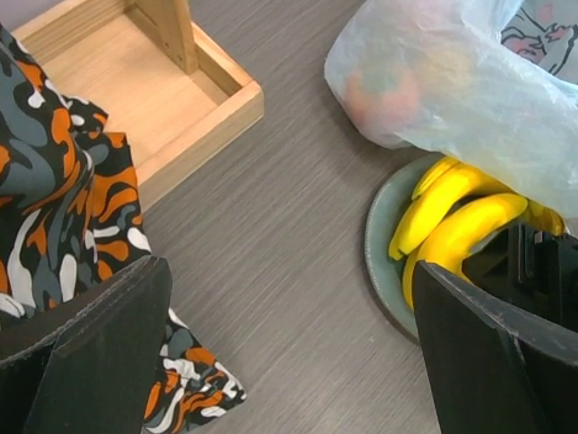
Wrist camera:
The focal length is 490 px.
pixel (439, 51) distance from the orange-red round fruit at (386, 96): 66 mm
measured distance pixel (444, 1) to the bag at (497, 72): 76 mm
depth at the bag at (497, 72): 379 mm
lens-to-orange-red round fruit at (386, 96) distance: 451 mm
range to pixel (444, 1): 396 mm
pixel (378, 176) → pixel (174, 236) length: 226 mm
